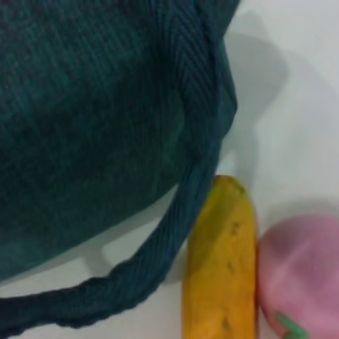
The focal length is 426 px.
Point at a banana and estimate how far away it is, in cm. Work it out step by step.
Position in the image: (219, 268)
Edge pixels: (187, 257), (256, 257)
Apparent span = 256 − 187 = 69 px
Real span ≈ 3.6 cm
Distance = focal length × real span ÷ apparent span = 426 × 3.6 ÷ 69 = 22.2 cm
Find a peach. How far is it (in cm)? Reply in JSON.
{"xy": [304, 276], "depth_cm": 20.3}
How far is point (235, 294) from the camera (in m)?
0.21
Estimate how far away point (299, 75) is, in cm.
28.9
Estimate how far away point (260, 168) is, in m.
0.27
